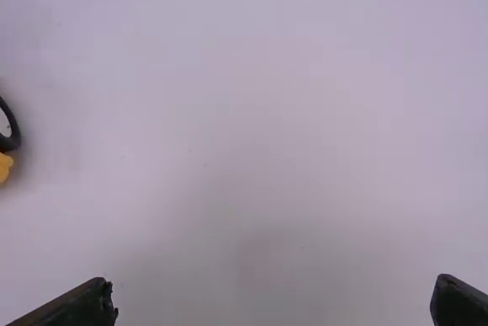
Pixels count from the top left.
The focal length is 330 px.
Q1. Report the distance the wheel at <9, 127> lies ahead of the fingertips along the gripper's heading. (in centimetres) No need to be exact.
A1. 5 centimetres

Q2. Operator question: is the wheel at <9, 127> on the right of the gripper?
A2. no

